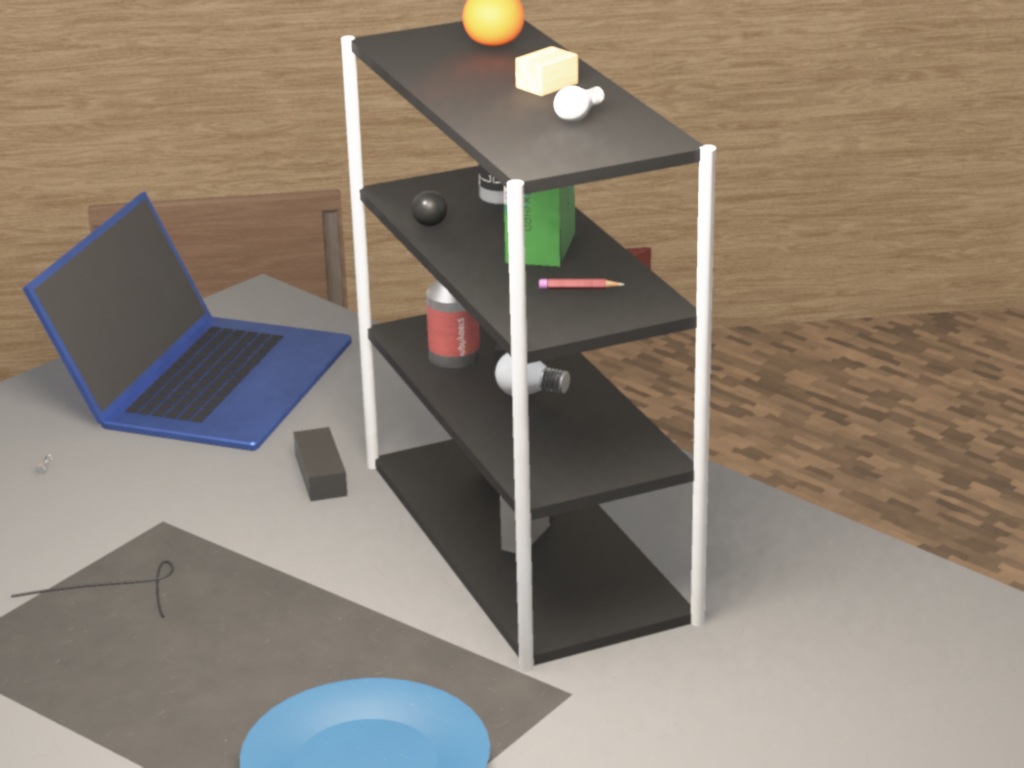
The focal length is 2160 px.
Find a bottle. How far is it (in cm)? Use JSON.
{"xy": [450, 330], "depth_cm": 248.8}
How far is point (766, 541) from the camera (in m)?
2.526
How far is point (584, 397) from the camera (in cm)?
243.8
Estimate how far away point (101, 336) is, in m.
2.844
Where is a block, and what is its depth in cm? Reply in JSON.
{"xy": [320, 464], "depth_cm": 264.2}
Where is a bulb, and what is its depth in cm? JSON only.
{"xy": [535, 377], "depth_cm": 241.2}
